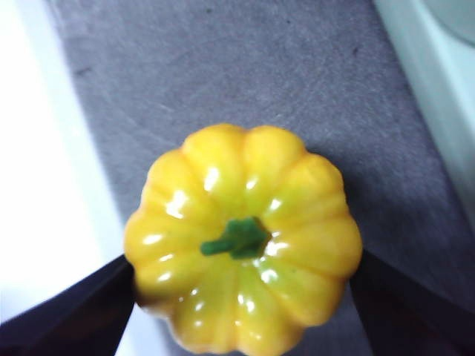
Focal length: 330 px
Distance and direction, both horizontal and vertical, from the gripper's aim to the pumpkin at pixel (x=242, y=236) in cm?
Answer: left: 0.1 cm; up: 2.3 cm
